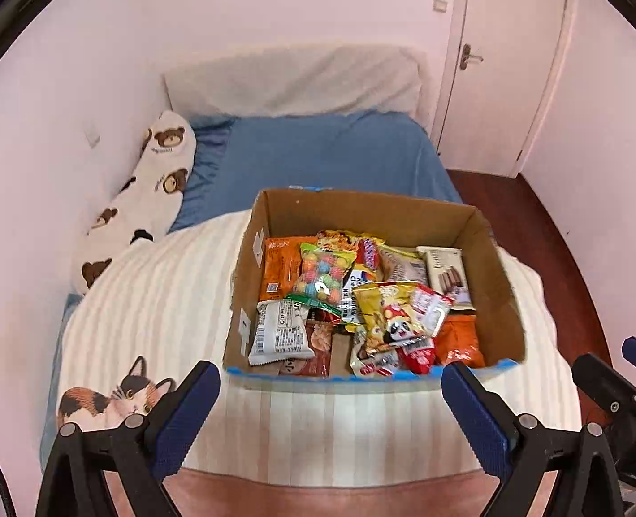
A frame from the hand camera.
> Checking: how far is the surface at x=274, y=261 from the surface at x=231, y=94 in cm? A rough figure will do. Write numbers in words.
one hundred forty-four centimetres
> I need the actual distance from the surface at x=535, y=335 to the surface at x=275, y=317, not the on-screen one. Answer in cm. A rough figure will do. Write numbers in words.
forty-three centimetres
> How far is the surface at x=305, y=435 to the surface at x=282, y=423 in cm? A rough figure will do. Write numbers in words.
three centimetres
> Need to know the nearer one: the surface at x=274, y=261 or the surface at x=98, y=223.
the surface at x=274, y=261
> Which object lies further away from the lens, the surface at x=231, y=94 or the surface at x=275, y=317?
the surface at x=231, y=94
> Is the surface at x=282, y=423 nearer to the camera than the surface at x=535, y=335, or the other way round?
the surface at x=282, y=423
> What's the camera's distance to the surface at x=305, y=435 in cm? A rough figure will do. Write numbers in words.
twenty-nine centimetres
